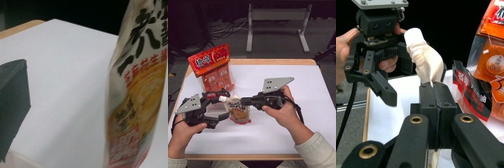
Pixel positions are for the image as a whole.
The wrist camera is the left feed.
What's the camera depth reading for the pouch at 135,95?
Close to 133 mm.
Work out how far the point at 57,146 is from the camera's viewpoint.
Around 284 mm.
For the point at 23,7 and the point at 5,115, how much farther from the camera is the first?
The gap is 1311 mm.
I want to know how far the point at 31,131 is from the camera.
Maybe 302 mm.
Give me the depth of the point at 141,120.
146 mm from the camera.
how far away is the point at 47,138 from the camera in this shot
Close to 293 mm.
Let me check the distance from the point at 46,129 to the pouch at 135,95.
About 201 mm apart.
